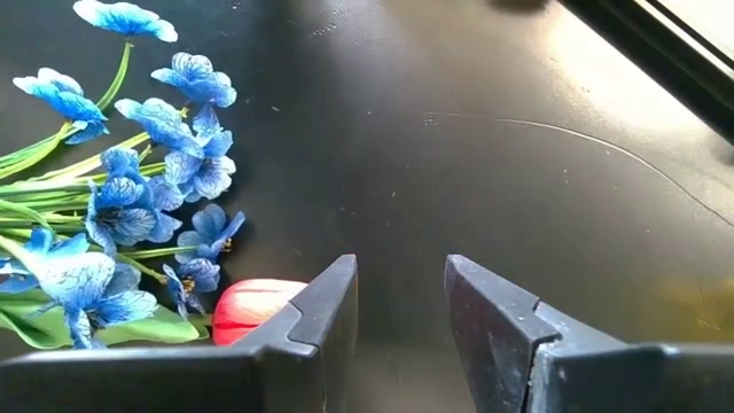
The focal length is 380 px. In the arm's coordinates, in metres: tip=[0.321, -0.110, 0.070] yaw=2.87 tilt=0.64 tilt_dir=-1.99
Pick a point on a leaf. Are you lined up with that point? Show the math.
Leaf: at (41, 330)
Spot straight below the gripper: (376, 288)
Offset right in the image ≈ -0.137 m
Offset up in the image ≈ -0.020 m
Image right, in the arm's axes = (cos(yaw), sin(yaw)) = (cos(2.87), sin(2.87)) = (-0.963, 0.268)
Image up, in the arm's axes = (-sin(yaw), cos(yaw)) = (-0.268, -0.963)
Move = offset right * image right + offset up * image up = -0.137 * (-0.963, 0.268) + (-0.020) * (-0.268, -0.963) = (0.137, -0.017) m
New position = tip + move = (0.321, -0.110) + (0.137, -0.017) = (0.458, -0.127) m
Length of the move = sqrt(0.137^2 + (-0.017)^2) = 0.138 m
Lined up (within 0.02 m)? 0.138 >= 0.02, so no
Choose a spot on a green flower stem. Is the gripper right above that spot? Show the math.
Green flower stem: at (143, 254)
Spot straight below the gripper: (376, 288)
Offset right in the image ≈ -0.106 m
Offset up in the image ≈ 0.012 m
Image right, in the arm's axes = (cos(yaw), sin(yaw)) = (cos(2.87), sin(2.87)) = (-0.963, 0.268)
Image up, in the arm's axes = (-sin(yaw), cos(yaw)) = (-0.268, -0.963)
Move = offset right * image right + offset up * image up = -0.106 * (-0.963, 0.268) + 0.012 * (-0.268, -0.963) = (0.099, -0.040) m
New position = tip + move = (0.321, -0.110) + (0.099, -0.040) = (0.420, -0.150) m
Length of the move = sqrt(0.099^2 + (-0.040)^2) = 0.107 m
Lined up (within 0.02 m)? 0.107 >= 0.02, so no
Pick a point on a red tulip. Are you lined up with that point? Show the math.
Red tulip: at (254, 298)
Spot straight below the gripper: (376, 288)
Offset right in the image ≈ -0.053 m
Offset up in the image ≈ -0.007 m
Image right, in the arm's axes = (cos(yaw), sin(yaw)) = (cos(2.87), sin(2.87)) = (-0.963, 0.268)
Image up, in the arm's axes = (-sin(yaw), cos(yaw)) = (-0.268, -0.963)
Move = offset right * image right + offset up * image up = -0.053 * (-0.963, 0.268) + (-0.007) * (-0.268, -0.963) = (0.053, -0.007) m
New position = tip + move = (0.321, -0.110) + (0.053, -0.007) = (0.374, -0.117) m
Length of the move = sqrt(0.053^2 + (-0.007)^2) = 0.053 m
Lined up (within 0.02 m)? 0.053 >= 0.02, so no
